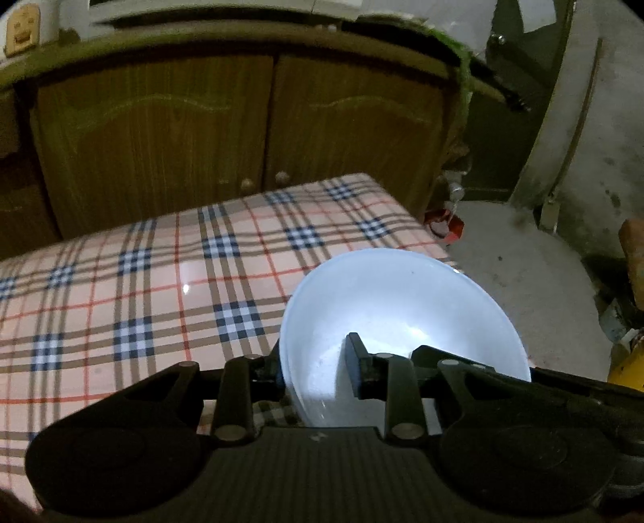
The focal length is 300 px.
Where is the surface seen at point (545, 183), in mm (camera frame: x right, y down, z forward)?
(1642, -666, 1661)

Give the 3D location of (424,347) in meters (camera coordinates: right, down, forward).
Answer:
(0.060, 0.042, 0.164)

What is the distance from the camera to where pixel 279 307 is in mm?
290

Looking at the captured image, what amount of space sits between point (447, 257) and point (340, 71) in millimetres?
327

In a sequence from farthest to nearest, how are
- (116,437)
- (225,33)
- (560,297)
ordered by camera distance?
(560,297)
(225,33)
(116,437)

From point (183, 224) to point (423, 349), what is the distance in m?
0.347

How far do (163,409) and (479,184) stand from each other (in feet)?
6.293

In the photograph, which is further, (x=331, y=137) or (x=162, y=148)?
(x=331, y=137)

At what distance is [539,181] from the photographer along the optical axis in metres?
1.671

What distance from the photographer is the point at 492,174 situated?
5.167 feet

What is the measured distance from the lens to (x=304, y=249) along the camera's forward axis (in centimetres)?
35.4

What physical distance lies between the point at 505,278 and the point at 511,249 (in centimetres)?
30.3

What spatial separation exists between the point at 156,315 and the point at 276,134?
33.0 centimetres

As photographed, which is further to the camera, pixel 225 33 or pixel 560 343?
pixel 560 343

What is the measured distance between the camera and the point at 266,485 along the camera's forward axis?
43mm

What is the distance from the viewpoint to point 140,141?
35.5 cm

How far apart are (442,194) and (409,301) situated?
1.950 ft

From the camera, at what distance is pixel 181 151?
0.395 meters

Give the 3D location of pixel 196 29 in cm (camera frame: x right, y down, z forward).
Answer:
(-16.4, -32.4, 27.2)

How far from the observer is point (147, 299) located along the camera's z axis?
0.261 m

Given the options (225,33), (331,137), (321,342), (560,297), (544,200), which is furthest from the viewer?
(544,200)

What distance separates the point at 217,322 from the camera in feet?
0.865

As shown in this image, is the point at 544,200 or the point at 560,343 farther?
the point at 544,200
